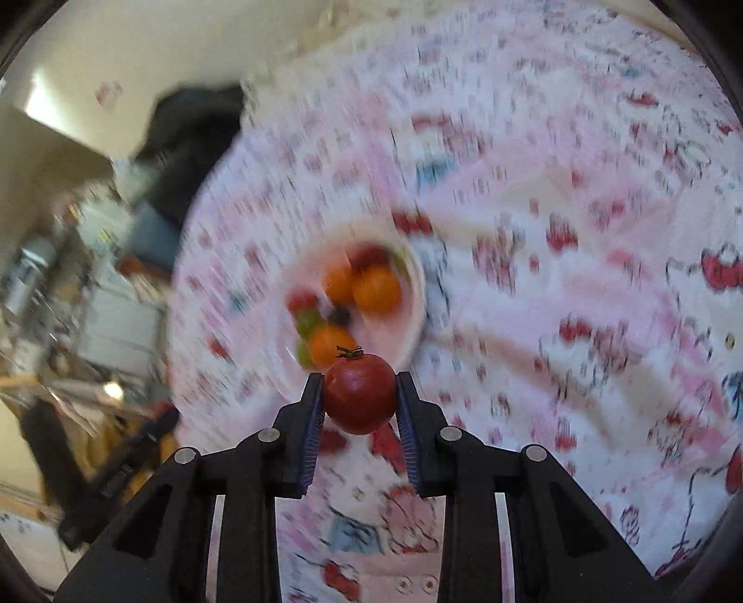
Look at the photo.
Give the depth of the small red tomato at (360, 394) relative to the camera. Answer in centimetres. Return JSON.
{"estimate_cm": 10.7}
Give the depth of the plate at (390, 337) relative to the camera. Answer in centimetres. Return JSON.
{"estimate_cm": 25.2}
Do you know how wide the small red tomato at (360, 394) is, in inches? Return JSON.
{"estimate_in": 1.3}
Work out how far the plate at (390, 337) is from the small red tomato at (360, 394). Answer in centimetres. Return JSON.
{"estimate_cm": 14.8}
